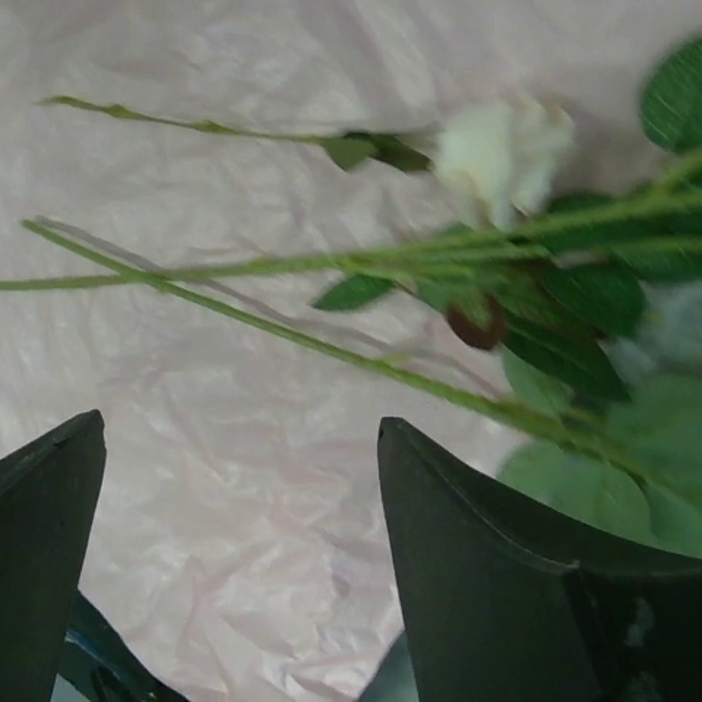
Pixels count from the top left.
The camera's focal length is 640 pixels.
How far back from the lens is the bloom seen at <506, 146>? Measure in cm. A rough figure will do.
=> approximately 20 centimetres
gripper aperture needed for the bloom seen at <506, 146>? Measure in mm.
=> approximately 39 millimetres
